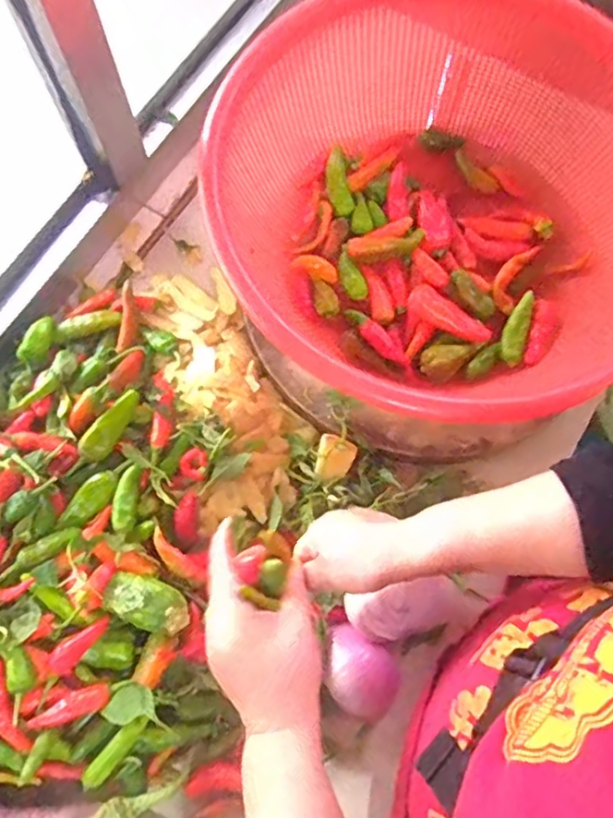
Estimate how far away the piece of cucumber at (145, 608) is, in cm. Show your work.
Endpoints: (108, 585), (188, 622)
Physical span: about 7.6 cm
Apparent span = sqrt((188 - 108)^2 + (622 - 585)^2) = 88 px
Focal length: about 630 px
Distance from the camera = focal length * physical span / apparent span = 630 * 7.6 / 88 = 54.4 cm
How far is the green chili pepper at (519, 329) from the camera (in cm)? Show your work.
Endpoints: (527, 291), (511, 367)
Physical span: about 7.7 cm
Apparent span = sqrt((527 - 511)^2 + (367 - 291)^2) = 78 px
Distance from the camera = focal length * physical span / apparent span = 630 * 7.7 / 78 = 62.2 cm
